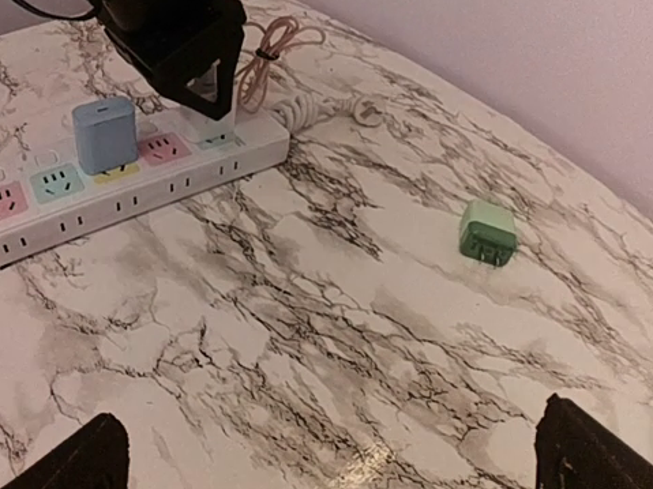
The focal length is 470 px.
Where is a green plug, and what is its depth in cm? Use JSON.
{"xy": [487, 230], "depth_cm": 34.2}
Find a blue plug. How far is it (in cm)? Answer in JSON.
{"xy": [105, 136], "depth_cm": 28.9}
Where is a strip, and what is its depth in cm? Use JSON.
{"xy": [104, 195], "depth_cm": 29.1}
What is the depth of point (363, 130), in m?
0.460
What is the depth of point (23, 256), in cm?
27.2
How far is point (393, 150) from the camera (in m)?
0.444
